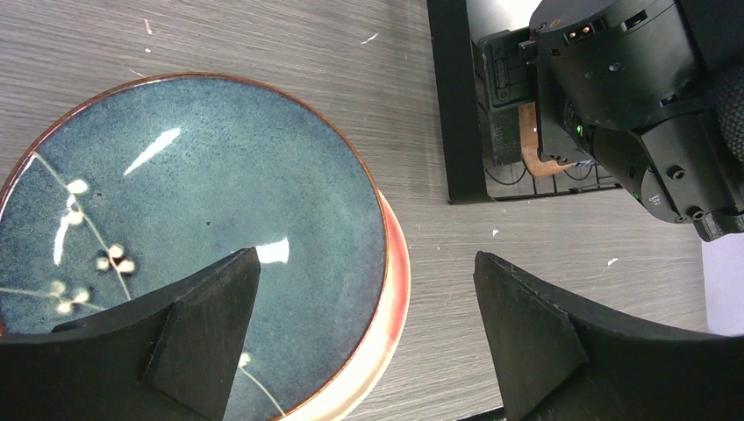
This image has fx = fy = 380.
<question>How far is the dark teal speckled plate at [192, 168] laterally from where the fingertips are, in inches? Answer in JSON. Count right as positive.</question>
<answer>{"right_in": -4.2}</answer>
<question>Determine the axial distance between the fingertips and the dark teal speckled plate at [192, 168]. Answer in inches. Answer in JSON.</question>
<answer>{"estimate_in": 3.4}</answer>
